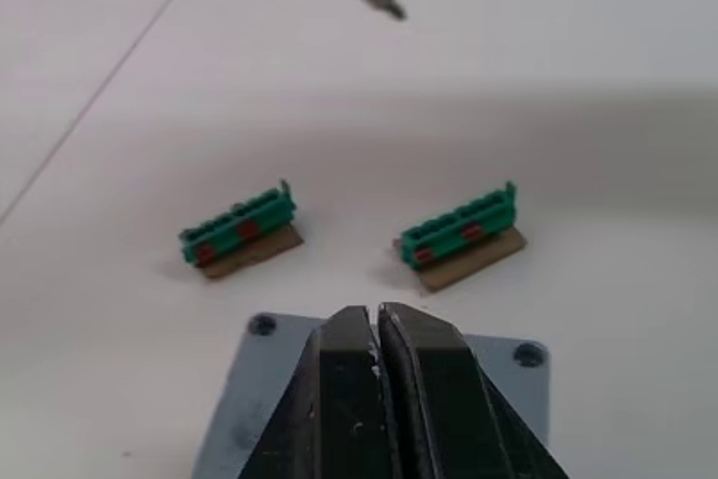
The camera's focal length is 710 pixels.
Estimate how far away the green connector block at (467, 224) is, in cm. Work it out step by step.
Physical span ≈ 4.9 cm
Endpoints: (400, 256), (515, 203)
Span in pixels = sqrt((515 - 400)^2 + (256 - 203)^2) = 127 px
Depth = focal length * physical span / span in pixels = 710 * 4.9 / 127 = 27.4 cm
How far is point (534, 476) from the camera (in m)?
0.064
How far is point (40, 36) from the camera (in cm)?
43.0
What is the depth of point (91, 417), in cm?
24.2
